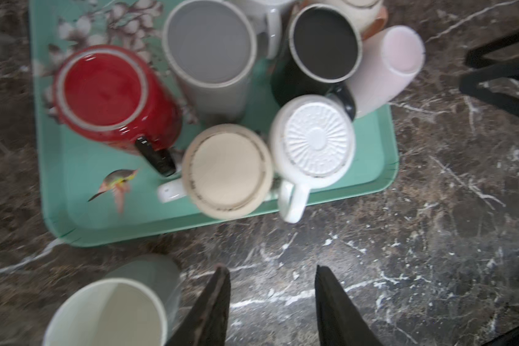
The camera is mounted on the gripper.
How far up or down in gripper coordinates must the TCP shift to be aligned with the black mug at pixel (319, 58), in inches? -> up 3.2 inches
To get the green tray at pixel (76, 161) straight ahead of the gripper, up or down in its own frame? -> down
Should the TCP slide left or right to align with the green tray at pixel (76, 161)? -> left
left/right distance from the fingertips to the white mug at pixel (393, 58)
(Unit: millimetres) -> right 130 millimetres
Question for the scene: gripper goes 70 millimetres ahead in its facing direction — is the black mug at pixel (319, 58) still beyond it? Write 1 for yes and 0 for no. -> 1
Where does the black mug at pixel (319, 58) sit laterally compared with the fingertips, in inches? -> right 2.0 inches
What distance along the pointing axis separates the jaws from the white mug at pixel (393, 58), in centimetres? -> 17.7 centimetres
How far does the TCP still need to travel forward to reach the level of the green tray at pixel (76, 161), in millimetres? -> 159 millimetres
